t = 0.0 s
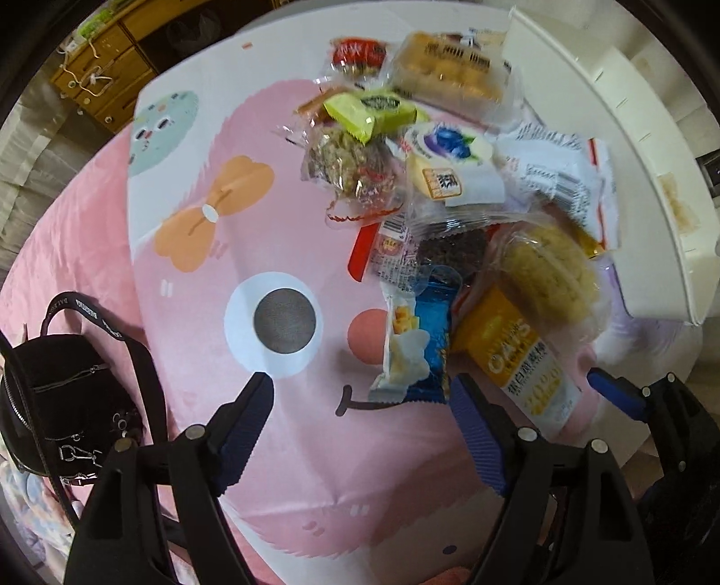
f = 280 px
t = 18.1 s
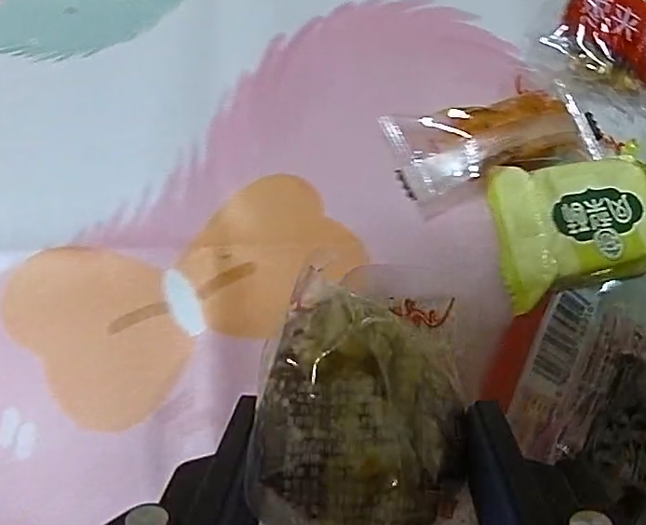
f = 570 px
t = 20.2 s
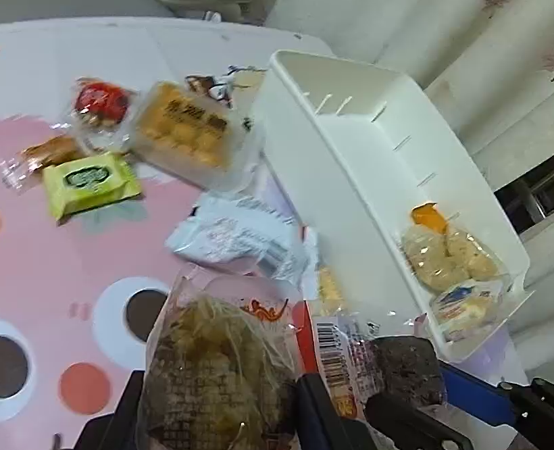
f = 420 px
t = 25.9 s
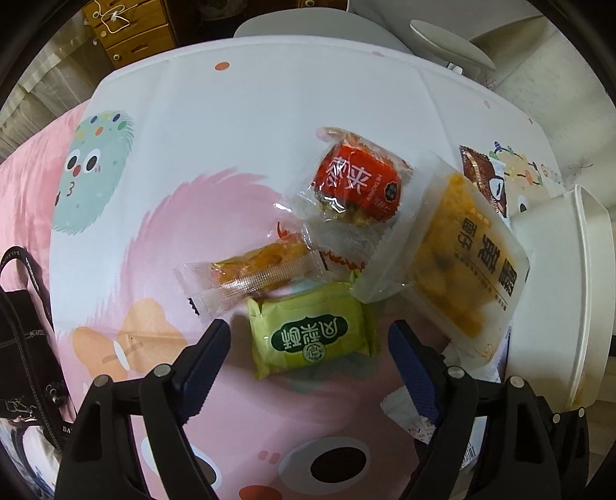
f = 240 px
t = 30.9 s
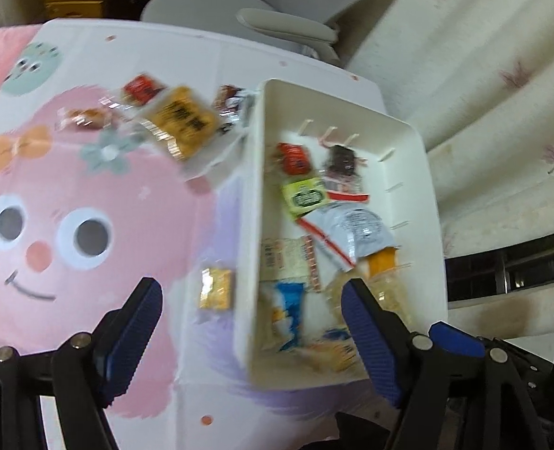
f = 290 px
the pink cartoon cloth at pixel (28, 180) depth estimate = 25 cm
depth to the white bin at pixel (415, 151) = 38 cm
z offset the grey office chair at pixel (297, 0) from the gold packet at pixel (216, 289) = 35 cm
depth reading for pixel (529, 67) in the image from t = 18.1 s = 20 cm
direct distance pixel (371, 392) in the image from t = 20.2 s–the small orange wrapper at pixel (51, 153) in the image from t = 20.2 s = 28 cm
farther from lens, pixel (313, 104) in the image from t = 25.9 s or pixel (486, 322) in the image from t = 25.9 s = Pixel (313, 104) in the image from t = 25.9 s
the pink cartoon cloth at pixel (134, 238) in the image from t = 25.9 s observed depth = 12 cm
